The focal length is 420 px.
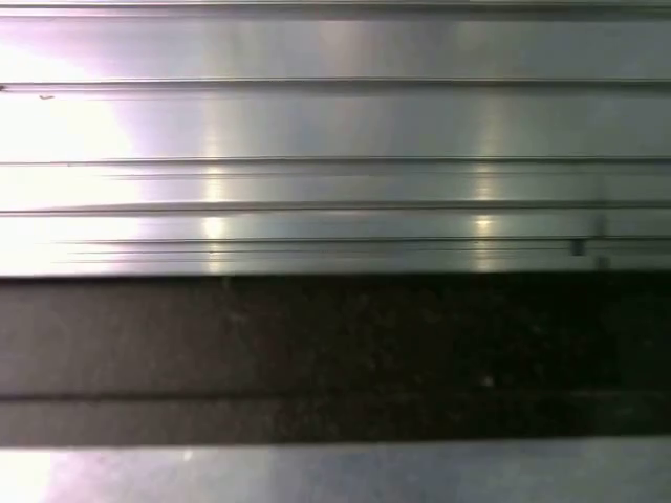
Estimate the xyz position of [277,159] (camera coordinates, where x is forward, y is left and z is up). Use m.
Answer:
(0.214, 0.030, 0.050)

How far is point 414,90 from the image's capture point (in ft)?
0.682

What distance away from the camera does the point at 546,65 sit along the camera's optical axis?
206 mm

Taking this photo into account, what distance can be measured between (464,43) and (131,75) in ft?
0.554

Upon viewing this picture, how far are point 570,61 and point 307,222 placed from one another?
15.7 cm

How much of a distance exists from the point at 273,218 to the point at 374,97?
8.3 cm

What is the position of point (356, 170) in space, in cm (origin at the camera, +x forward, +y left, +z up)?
(21.5, -1.1, 4.5)

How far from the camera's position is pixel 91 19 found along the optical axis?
207 mm

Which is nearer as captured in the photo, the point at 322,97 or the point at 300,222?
the point at 322,97

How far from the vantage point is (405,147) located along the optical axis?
0.698 ft

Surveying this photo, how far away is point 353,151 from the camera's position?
213 millimetres

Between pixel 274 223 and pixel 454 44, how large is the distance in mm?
131

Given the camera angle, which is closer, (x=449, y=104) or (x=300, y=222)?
(x=449, y=104)

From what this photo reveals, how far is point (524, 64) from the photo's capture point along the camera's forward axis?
0.207 meters

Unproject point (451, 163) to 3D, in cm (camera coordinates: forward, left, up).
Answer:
(21.5, -6.0, 4.8)

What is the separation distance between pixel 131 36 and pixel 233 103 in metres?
0.062

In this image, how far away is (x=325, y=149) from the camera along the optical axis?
0.696 ft

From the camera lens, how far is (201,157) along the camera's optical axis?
212 mm

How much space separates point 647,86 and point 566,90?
0.040 metres

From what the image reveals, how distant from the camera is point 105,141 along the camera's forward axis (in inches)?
8.28
